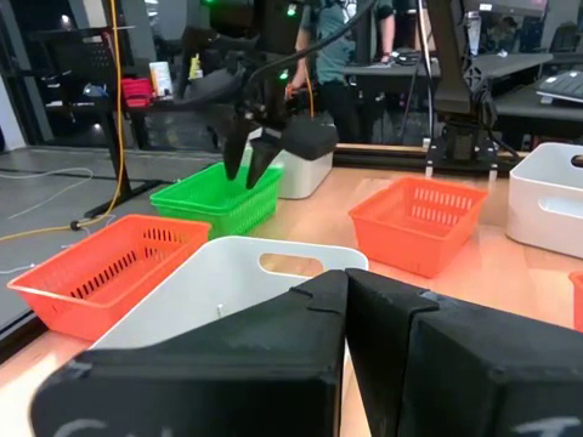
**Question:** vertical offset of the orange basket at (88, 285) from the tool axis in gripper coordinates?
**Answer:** Go 13.7cm down.

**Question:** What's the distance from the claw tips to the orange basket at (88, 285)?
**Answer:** The orange basket at (88, 285) is 36.1cm away.

